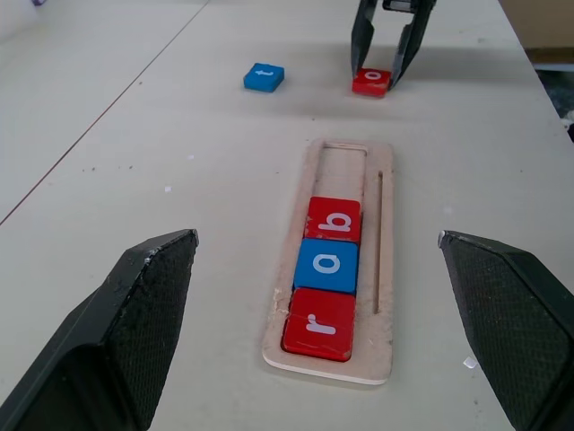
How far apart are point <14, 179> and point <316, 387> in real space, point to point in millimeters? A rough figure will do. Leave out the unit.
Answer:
260
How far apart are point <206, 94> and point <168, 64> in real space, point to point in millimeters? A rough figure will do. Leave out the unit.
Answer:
83
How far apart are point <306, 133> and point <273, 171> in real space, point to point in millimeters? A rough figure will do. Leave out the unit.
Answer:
50
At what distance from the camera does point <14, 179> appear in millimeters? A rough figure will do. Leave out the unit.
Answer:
258
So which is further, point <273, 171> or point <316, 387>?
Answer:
point <273, 171>
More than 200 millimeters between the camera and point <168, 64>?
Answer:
yes
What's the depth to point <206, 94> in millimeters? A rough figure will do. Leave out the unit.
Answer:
326
